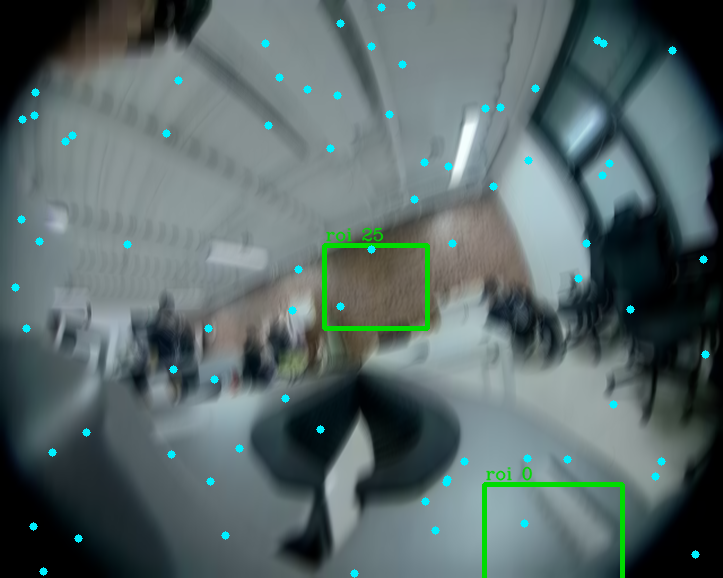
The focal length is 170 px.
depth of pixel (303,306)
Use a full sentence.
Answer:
Pixel (303,306) has a depth from the camera of 9.5 ft.
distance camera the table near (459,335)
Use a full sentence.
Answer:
Along the camera's viewing axis, the table near (459,335) is 2.8 ft out.
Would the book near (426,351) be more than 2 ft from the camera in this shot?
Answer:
Yep.
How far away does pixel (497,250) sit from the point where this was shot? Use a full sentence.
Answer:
Pixel (497,250) has a depth from the camera of 7.8 ft.
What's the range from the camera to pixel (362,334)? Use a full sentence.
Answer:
Looking through the camera, pixel (362,334) is about 9.9 ft away.
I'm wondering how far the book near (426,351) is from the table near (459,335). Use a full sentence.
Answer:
The book near (426,351) lies at a distance from the table near (459,335) of about 0.8 ft.
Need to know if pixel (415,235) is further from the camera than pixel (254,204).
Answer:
Yep.
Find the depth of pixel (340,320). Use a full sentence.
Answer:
Looking through the camera, pixel (340,320) is about 10.3 ft away.
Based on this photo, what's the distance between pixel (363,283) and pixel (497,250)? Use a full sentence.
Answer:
The segment joining pixel (363,283) and pixel (497,250) has a length of 7.8 ft.
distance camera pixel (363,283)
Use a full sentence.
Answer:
From the lens, pixel (363,283) is about 9.9 ft away.
